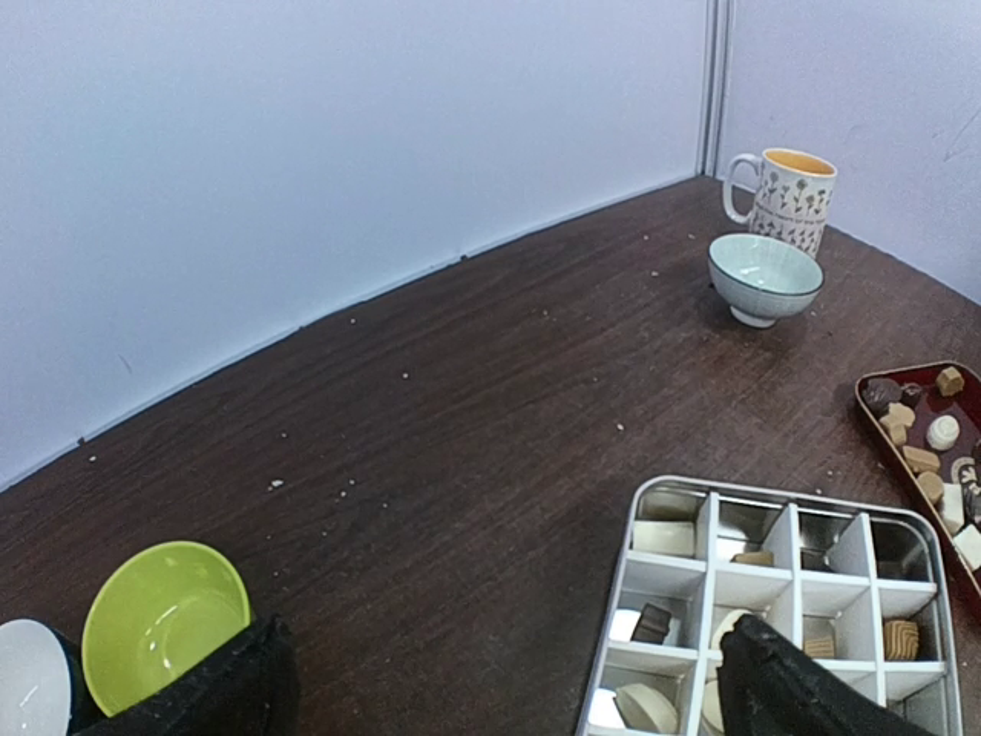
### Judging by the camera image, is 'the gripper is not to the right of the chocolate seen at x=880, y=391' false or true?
True.

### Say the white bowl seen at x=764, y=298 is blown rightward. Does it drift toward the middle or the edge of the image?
The edge.

